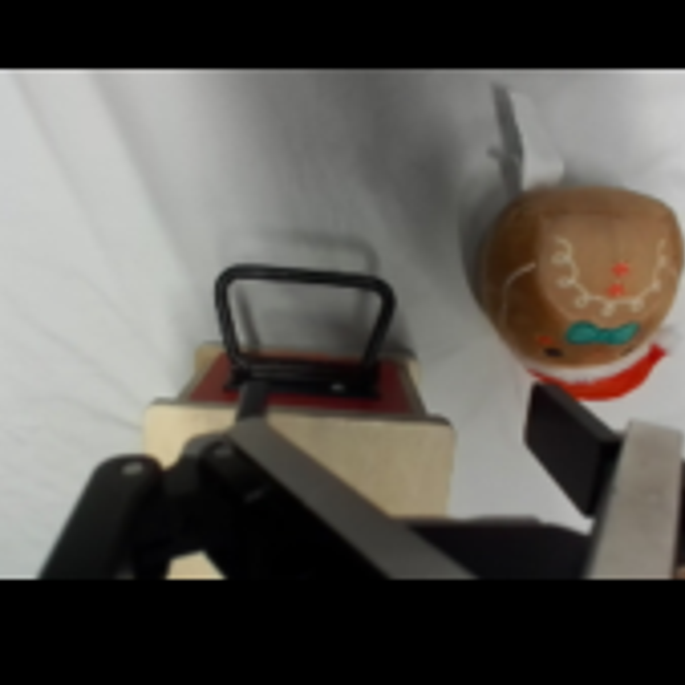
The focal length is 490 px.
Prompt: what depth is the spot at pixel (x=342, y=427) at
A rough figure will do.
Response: 23cm.

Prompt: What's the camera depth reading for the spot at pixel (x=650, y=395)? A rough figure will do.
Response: 36cm.

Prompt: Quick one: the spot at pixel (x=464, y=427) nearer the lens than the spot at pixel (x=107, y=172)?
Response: No.

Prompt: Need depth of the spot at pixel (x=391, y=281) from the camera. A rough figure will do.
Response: 33cm.

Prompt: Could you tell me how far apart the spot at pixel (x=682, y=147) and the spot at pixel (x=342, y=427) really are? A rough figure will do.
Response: 27cm.

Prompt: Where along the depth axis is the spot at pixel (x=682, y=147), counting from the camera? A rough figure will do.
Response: 31cm.

